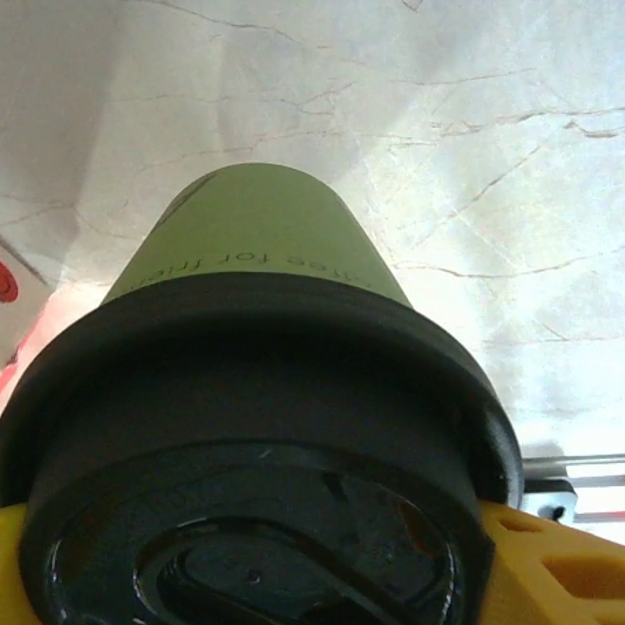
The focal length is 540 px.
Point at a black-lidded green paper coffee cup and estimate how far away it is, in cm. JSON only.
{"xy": [253, 452], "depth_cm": 6.3}
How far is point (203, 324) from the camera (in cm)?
7.1
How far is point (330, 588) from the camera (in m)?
0.080
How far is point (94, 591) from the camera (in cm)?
8.1
